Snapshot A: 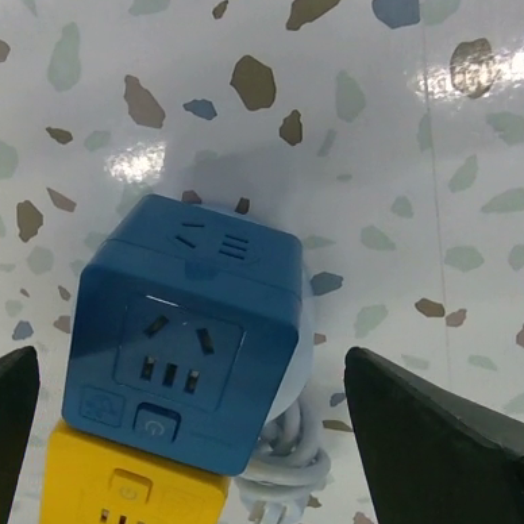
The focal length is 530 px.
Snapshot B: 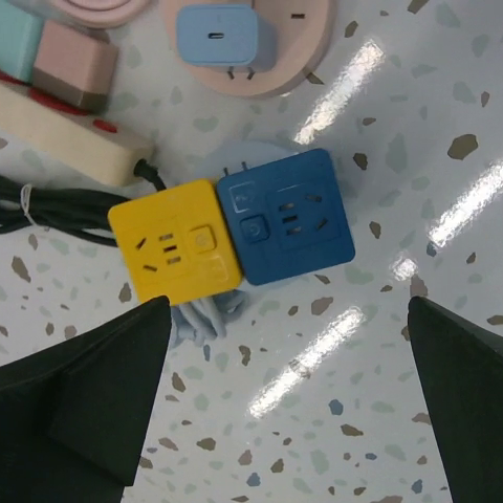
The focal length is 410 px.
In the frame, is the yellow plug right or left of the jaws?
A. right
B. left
B. left
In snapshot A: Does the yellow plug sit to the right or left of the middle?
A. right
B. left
B. left
